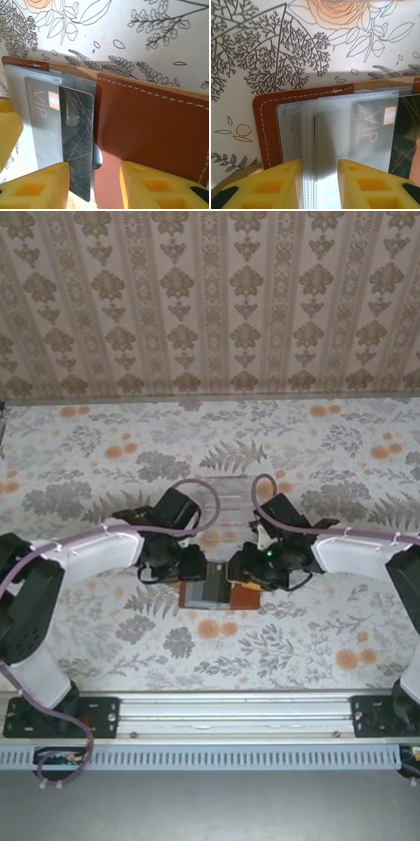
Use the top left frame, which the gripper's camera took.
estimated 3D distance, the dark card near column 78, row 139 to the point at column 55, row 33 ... 67 mm
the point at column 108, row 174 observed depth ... 104 mm
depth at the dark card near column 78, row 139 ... 104 mm
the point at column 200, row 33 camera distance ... 65 mm
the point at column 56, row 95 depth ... 101 mm
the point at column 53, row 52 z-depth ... 110 mm
